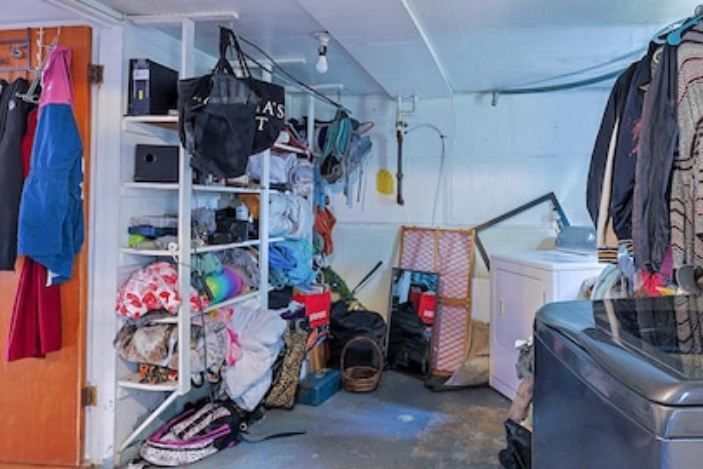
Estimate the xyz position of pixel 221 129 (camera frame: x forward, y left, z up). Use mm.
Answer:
(2265, 532, 445)

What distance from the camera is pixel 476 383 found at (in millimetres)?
3448

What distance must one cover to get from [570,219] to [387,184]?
4.55ft

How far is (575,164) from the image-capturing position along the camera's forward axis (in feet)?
11.9

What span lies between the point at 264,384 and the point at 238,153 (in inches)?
48.2

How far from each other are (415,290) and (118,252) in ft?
6.73

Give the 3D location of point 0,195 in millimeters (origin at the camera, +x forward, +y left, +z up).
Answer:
(2332, 1403, 170)

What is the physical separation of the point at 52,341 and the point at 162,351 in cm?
48

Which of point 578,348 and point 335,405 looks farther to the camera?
point 335,405

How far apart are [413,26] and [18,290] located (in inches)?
81.0

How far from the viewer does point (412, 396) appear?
331 cm

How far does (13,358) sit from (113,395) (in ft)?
1.40

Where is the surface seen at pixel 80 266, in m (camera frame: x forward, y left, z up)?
(2.57, 1.20, -0.13)

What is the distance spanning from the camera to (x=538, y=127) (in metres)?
3.69

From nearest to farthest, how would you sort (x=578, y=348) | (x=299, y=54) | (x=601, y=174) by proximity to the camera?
(x=578, y=348)
(x=601, y=174)
(x=299, y=54)

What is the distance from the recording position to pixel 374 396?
334 centimetres

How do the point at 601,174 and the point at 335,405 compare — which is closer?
the point at 601,174

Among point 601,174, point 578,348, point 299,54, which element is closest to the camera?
point 578,348

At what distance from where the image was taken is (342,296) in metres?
4.12

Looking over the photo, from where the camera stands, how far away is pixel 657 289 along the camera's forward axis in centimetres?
155

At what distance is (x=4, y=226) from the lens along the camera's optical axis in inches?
91.6

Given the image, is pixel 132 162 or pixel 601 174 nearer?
pixel 601 174

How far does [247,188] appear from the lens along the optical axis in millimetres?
2926
